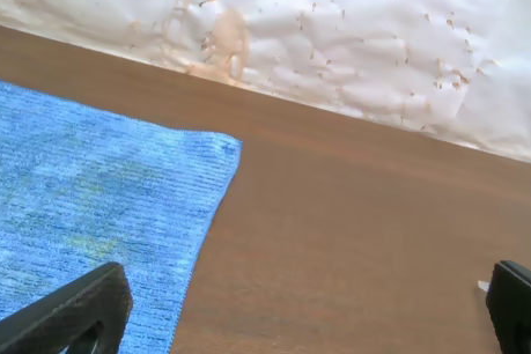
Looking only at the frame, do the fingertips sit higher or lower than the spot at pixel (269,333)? higher
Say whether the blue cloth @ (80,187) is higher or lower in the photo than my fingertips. higher
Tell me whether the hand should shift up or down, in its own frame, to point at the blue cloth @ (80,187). down
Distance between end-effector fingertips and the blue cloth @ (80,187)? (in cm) 30.0cm
